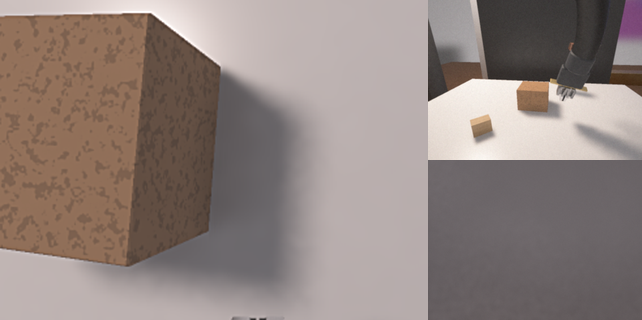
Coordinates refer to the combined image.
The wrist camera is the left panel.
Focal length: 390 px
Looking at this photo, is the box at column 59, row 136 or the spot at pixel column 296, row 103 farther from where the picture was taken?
The spot at pixel column 296, row 103

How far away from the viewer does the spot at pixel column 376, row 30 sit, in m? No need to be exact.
0.21 m

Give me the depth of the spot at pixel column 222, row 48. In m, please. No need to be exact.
0.24 m

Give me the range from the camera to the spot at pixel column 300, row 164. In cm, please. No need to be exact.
22 cm

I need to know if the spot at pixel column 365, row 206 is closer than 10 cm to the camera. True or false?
False

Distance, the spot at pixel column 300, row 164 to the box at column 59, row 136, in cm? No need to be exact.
13 cm

